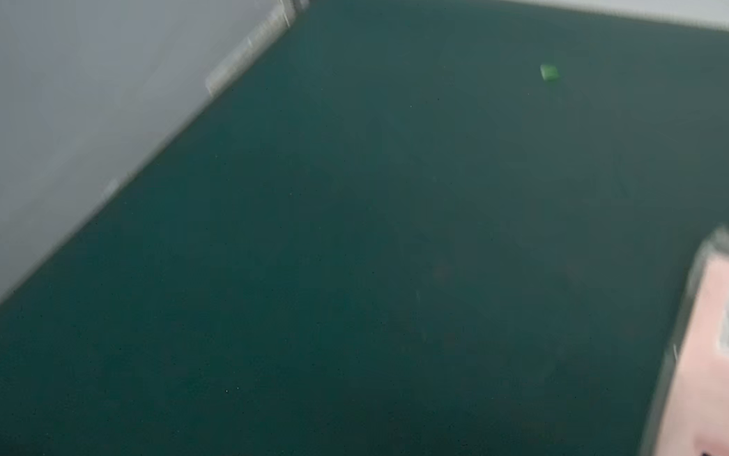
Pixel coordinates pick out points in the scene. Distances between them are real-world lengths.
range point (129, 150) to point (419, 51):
20.2 cm.
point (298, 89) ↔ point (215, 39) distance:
9.4 cm.
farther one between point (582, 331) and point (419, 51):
Point (419, 51).
